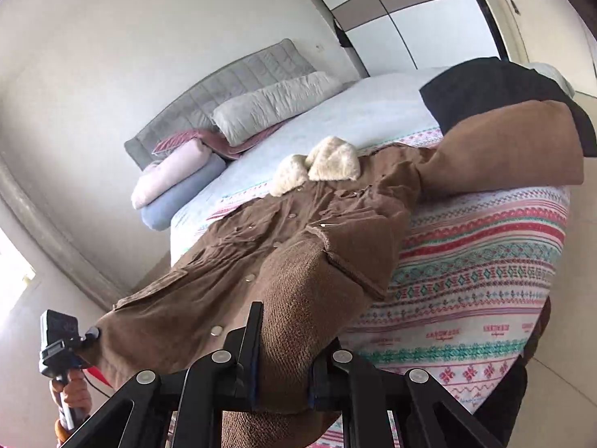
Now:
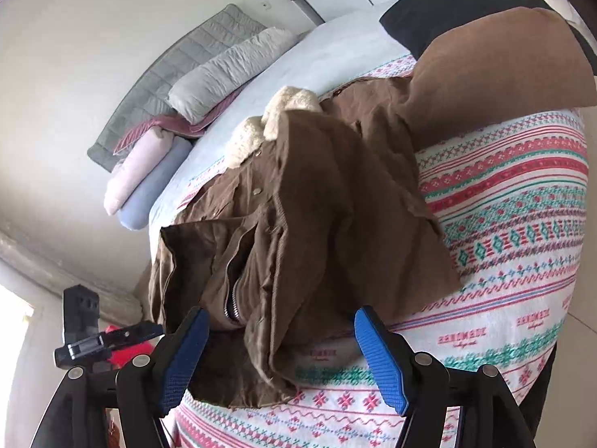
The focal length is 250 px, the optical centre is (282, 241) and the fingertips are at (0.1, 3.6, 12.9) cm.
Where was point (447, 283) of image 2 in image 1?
[435, 298]
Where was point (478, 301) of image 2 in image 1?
[455, 311]
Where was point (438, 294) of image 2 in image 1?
[428, 303]
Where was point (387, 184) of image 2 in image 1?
[401, 231]
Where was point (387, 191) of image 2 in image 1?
[399, 237]
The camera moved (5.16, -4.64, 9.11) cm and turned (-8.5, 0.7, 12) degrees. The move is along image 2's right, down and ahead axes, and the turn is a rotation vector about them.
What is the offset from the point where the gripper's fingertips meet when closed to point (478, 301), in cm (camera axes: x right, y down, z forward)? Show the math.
Same point in image 1: (455, 311)
Lens distortion: too large to triangulate
Estimated depth ≈ 15.8 cm
Right of the camera ≈ 16.5 cm
Down from the camera ≈ 5.1 cm
Offset = (right, down, depth) - fingertips = (16.5, 5.1, 15.8) - (0.1, 3.6, 12.9) = (16.4, 1.5, 2.9) cm
If I closed now, would that point be between the fingertips? no
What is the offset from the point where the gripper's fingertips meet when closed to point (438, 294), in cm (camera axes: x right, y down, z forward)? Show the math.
Same point in image 1: (428, 303)
Lens distortion: large, but it has little effect on this depth
Corrected for the turn = (428, 303) rotated by (8.5, -0.7, -12) degrees = (427, 234)
Shift in y = 234 - 294 = -60 px
Pixels from centre = 234 - 241 = -7 px
Depth = (focal length × move down - pixels from centre × move ahead) / shift = (250 × (-4.64) - (-7) × 9.11) / (-60) = (-1160 - (-63.77)) / (-60) = -1096.23 / (-60) = 18.3 cm
Right of the camera ≈ 13.6 cm
Down from the camera ≈ 4.6 cm
Offset = (right, down, depth) - fingertips = (13.6, 4.6, 18.3) - (0.1, 3.6, 12.9) = (13.5, 1.0, 5.4) cm
If I closed now, would that point be between the fingertips? no
